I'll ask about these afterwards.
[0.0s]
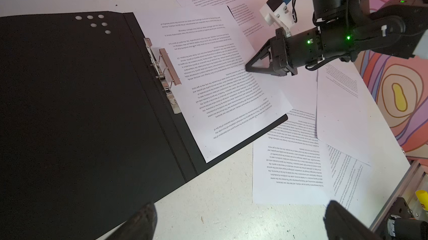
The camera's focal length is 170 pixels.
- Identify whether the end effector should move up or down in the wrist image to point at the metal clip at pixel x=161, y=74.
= up
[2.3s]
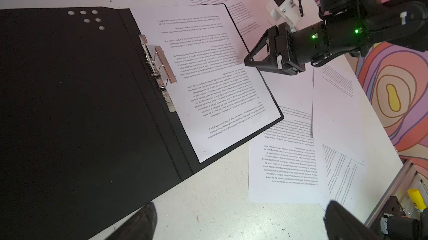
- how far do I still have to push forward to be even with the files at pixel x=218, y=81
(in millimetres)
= 283
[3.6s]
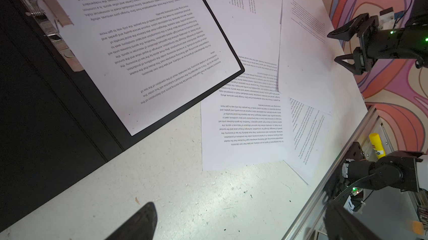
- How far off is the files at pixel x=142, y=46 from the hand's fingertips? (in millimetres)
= 252
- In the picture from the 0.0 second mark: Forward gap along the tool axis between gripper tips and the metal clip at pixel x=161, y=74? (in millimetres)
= 238
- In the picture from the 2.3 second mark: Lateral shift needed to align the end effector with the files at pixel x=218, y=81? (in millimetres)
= 39 left
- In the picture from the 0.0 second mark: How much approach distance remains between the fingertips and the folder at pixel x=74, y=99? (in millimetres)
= 162
